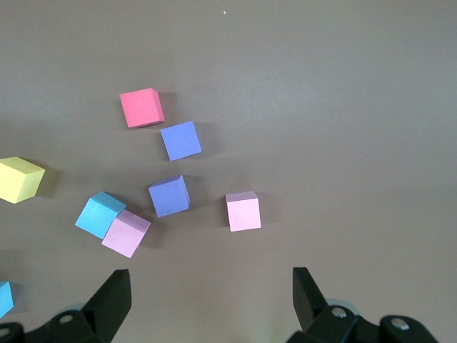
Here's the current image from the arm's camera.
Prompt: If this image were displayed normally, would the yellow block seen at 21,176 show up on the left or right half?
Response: Left.

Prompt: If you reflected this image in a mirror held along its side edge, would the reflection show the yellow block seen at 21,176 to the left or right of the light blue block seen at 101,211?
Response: Right.

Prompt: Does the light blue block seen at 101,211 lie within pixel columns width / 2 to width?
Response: No.

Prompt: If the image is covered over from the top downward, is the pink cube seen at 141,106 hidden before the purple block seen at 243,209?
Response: Yes.

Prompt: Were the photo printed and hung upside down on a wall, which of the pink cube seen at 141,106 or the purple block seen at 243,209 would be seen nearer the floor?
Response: The pink cube.

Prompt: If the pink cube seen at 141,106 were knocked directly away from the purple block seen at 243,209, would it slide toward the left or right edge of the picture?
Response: Left.

